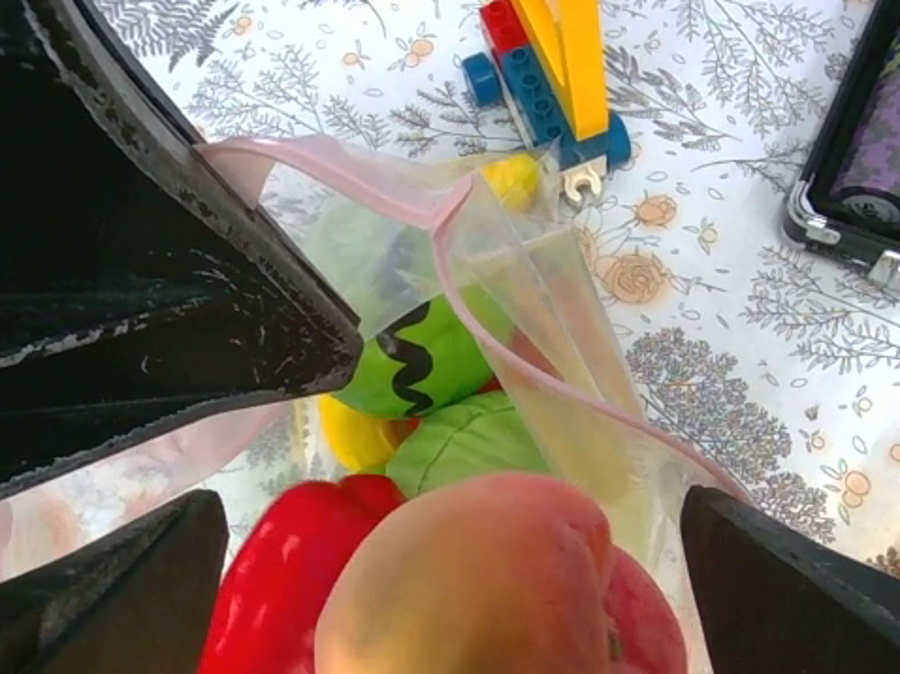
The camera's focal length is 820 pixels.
1. How far would the fingers have to move in a straight line to touch the peach at (499, 648)? [millimeters] Number only.
26
